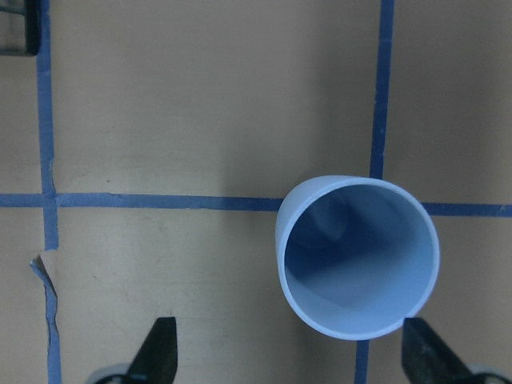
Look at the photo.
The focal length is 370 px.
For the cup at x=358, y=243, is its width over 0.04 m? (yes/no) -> yes
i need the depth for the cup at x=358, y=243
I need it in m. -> 0.263
